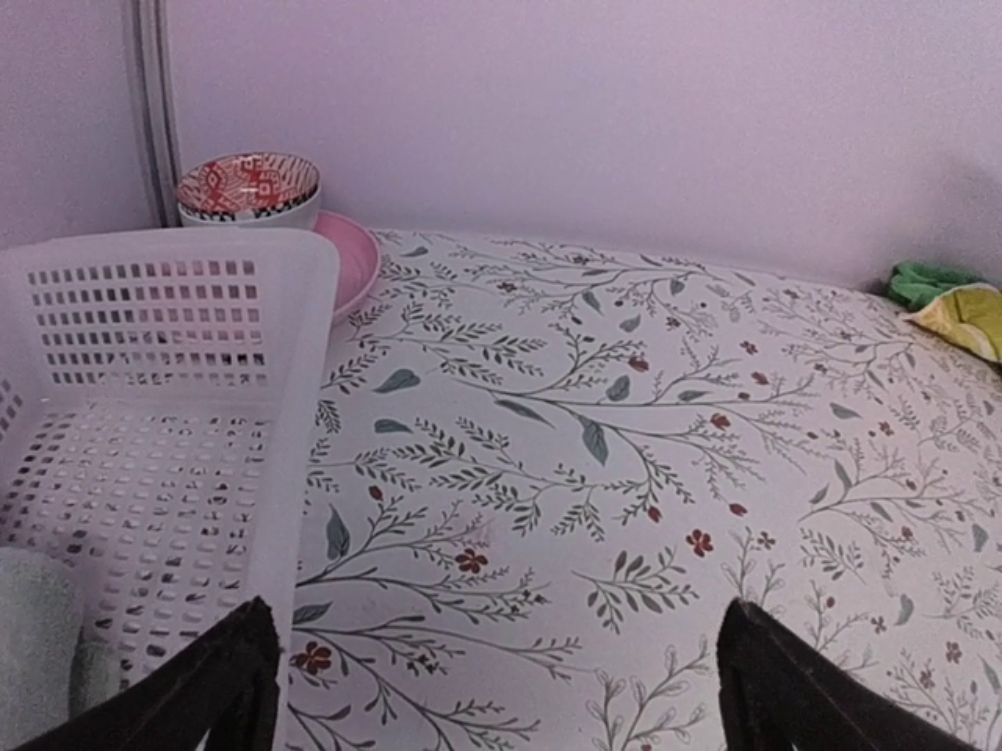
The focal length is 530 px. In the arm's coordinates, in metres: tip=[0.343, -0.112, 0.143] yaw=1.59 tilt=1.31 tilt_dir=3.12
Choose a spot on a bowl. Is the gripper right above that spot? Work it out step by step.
Bowl: at (259, 188)
Going straight down, the gripper lands at: (449, 744)
Offset right in the picture ≈ -0.203 m
Offset up in the picture ≈ 0.388 m
Picture right, in the arm's axes = (cos(yaw), sin(yaw)) = (cos(1.59), sin(1.59)) = (-0.019, 1.000)
Picture up, in the arm's axes = (-sin(yaw), cos(yaw)) = (-1.000, -0.019)
Move = offset right × picture right + offset up × picture up = -0.203 × (-0.019, 1.000) + 0.388 × (-1.000, -0.019) = (-0.384, -0.210) m
New position = tip + move = (0.343, -0.112) + (-0.384, -0.210) = (-0.041, -0.322) m
Length of the move = √((-0.384)² + (-0.210)²) = 0.438 m
Lined up (within 0.02 m)? 0.438 ≥ 0.02, so no
